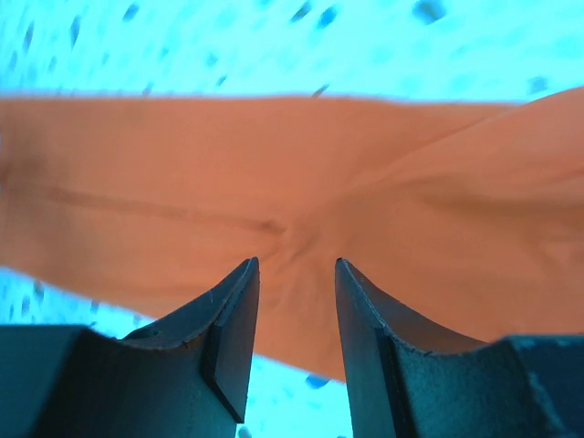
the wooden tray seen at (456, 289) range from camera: wooden tray not visible
